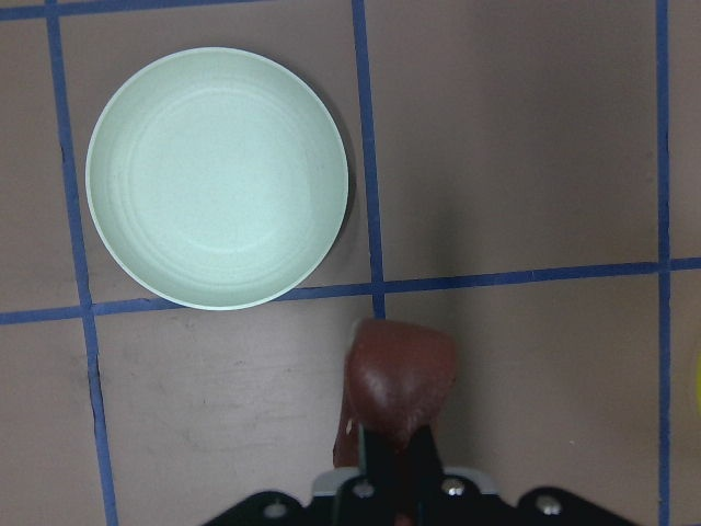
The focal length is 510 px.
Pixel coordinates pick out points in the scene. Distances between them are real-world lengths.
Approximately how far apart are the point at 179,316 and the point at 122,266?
6.2cm

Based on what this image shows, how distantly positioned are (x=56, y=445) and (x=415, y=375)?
0.409m

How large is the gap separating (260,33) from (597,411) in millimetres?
425

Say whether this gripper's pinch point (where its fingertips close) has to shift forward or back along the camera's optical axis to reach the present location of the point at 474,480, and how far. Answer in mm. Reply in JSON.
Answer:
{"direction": "back", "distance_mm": 39}

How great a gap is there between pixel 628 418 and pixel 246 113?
1.357 ft

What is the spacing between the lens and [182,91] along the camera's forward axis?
399 mm

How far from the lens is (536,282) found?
42.7 cm

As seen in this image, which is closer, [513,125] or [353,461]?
[353,461]

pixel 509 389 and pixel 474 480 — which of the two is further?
pixel 509 389

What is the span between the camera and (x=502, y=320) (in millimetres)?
430

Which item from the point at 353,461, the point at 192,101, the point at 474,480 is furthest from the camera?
the point at 192,101

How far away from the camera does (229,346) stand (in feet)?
1.402

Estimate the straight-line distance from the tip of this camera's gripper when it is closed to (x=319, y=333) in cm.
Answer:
27.1

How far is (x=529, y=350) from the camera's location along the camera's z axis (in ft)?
1.419

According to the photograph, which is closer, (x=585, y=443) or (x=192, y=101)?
(x=192, y=101)

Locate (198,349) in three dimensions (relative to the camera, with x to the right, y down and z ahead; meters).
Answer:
(-0.132, 0.073, 0.427)

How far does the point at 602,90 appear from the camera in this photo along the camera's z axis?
413 mm

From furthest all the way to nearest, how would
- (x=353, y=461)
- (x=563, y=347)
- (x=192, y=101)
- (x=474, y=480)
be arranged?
(x=563, y=347) → (x=192, y=101) → (x=353, y=461) → (x=474, y=480)

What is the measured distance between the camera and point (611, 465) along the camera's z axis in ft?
1.455

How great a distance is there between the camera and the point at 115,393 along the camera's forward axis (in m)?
0.429

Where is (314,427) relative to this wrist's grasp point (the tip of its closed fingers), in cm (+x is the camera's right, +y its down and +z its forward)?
(-4.7, 8.4, 27.5)

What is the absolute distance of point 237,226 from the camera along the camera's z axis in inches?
16.32

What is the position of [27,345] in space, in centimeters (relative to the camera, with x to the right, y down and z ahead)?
(-27.5, 7.0, 42.4)

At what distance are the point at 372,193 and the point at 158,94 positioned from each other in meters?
0.185

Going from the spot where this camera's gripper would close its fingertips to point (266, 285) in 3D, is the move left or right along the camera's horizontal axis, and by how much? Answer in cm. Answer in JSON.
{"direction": "left", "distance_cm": 8.3}

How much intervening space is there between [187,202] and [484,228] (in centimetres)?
24.5

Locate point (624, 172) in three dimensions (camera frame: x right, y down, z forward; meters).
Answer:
(0.224, -0.074, 0.420)
